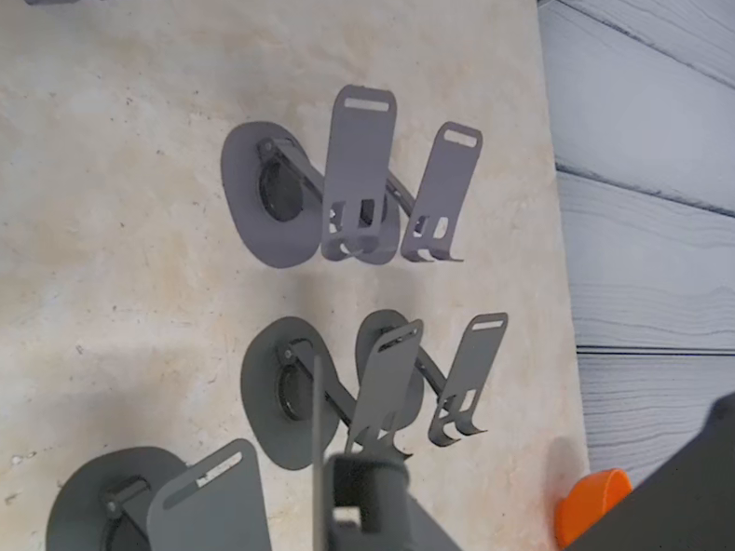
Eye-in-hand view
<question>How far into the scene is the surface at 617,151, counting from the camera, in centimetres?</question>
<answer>79.4</answer>
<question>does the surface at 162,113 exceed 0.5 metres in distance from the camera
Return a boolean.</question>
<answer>false</answer>
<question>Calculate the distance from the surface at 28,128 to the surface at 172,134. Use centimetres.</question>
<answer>7.8</answer>
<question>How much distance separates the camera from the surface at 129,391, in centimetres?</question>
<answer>27.7</answer>
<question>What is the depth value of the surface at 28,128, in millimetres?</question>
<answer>262</answer>
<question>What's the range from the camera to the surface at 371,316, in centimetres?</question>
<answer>44.1</answer>
